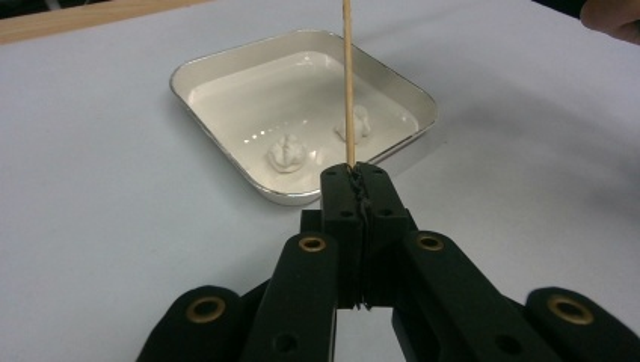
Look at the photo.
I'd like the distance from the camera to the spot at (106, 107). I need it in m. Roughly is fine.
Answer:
That's 0.23 m.
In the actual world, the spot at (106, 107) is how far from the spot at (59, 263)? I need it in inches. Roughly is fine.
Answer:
5 in or so.
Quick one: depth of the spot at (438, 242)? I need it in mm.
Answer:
73 mm from the camera.
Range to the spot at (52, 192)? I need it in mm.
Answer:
The depth is 182 mm.
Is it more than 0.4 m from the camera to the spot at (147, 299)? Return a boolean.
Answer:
False
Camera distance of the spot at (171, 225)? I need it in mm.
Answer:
It's roughly 176 mm from the lens.
